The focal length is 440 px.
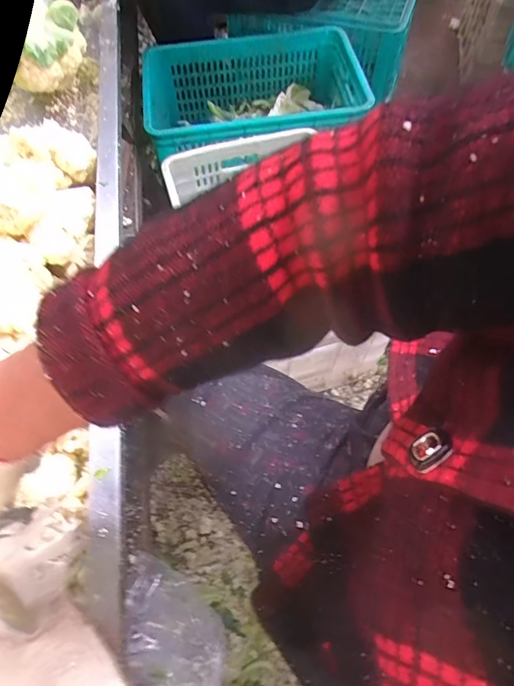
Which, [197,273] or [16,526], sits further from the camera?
[16,526]

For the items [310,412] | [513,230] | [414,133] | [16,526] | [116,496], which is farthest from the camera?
[310,412]

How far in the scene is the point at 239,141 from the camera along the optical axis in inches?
38.82

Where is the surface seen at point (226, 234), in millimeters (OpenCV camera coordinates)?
(-14, -48, 196)

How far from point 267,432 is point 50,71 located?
0.772 metres

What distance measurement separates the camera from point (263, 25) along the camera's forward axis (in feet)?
4.156

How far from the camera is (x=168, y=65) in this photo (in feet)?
3.844

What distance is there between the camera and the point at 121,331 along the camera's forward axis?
0.705 ft

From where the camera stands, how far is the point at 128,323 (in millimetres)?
213

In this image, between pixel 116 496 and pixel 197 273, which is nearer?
pixel 197 273

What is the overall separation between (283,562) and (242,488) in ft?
0.299

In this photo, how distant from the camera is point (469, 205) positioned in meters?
0.157

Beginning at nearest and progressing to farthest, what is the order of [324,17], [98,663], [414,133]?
1. [414,133]
2. [98,663]
3. [324,17]

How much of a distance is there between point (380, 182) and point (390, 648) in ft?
0.719

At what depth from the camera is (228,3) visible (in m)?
1.273

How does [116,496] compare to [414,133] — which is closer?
[414,133]

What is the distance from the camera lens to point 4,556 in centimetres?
39.6

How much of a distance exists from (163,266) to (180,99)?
125.2 centimetres

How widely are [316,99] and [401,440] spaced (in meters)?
1.245

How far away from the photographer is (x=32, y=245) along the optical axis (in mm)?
566

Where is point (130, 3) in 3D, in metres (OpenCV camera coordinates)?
(-0.346, -0.931, 1.207)

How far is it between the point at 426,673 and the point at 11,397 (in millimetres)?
251

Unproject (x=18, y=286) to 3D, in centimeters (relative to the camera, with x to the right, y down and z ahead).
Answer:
(-29.2, -6.9, 53.9)
